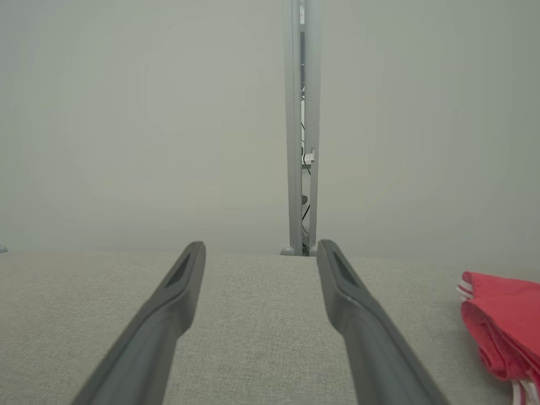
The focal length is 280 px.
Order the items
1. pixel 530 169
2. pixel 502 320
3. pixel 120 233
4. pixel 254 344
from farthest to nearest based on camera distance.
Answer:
pixel 120 233, pixel 530 169, pixel 254 344, pixel 502 320

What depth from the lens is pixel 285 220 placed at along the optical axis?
2.294ft

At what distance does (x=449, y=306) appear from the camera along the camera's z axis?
32.2 cm

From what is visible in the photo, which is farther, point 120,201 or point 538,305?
point 120,201

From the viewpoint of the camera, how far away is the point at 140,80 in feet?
2.011

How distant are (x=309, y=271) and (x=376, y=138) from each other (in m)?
0.356

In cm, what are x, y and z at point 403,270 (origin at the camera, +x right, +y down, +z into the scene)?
(19.3, 9.8, 40.9)

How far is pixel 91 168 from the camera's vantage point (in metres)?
0.699

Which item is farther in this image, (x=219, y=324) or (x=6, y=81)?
(x=6, y=81)

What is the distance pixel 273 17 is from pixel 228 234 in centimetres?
50.3

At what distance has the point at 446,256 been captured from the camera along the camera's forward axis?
67.6cm

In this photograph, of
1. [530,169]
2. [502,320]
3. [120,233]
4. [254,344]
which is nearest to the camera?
[502,320]

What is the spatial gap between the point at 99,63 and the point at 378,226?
75.2 centimetres

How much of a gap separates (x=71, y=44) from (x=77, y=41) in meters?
0.018

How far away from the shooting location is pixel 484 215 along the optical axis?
0.638 meters

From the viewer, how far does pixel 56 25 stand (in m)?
0.584

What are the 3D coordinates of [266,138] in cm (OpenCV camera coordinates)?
(-0.8, -14.6, 63.3)

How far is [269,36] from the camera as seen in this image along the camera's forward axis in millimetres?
565

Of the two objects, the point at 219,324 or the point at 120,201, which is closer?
the point at 219,324

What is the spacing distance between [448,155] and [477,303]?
0.455 m

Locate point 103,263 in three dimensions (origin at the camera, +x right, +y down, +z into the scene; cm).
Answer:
(-28.7, 10.6, 46.5)

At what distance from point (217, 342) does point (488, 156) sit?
0.649 metres

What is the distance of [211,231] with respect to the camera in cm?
72.9
